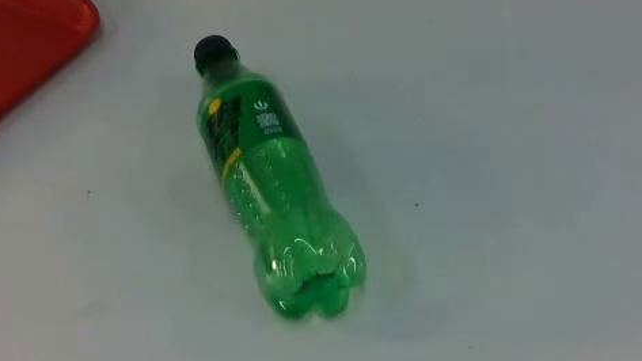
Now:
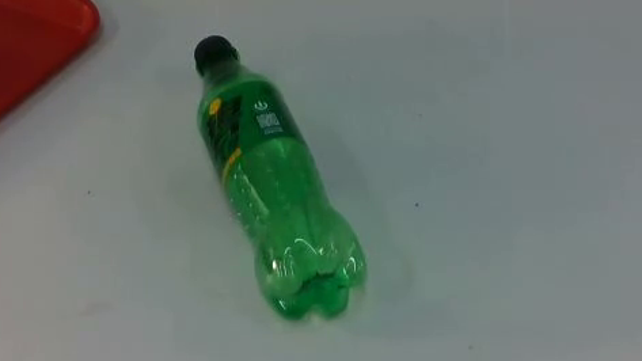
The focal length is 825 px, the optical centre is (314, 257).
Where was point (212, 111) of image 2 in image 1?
[211, 111]
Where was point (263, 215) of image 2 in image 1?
[263, 215]
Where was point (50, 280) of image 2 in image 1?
[49, 280]
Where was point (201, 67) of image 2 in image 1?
[201, 67]
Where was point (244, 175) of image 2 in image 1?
[244, 175]
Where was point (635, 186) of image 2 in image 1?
[636, 186]
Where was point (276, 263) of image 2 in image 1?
[275, 264]
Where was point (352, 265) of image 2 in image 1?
[352, 265]
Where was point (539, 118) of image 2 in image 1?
[539, 118]
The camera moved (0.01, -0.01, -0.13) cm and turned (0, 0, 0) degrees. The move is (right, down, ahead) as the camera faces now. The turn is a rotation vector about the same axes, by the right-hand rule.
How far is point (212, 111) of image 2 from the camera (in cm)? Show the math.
Same point in image 1: (211, 111)
Lens distortion: small
Without the rotation = (211, 111) rotated by (0, 0, 0) degrees = (211, 111)
Shift in x = 211 − 212 = -1 px, too small to triangulate
Depth by eye ≈ 51.8 cm
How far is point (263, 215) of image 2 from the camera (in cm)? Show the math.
Same point in image 1: (263, 215)
Lens distortion: small
Without the rotation = (263, 215) rotated by (0, 0, 0) degrees = (263, 215)
Shift in x = 263 − 263 = 0 px, too small to triangulate
Depth by eye ≈ 46.9 cm
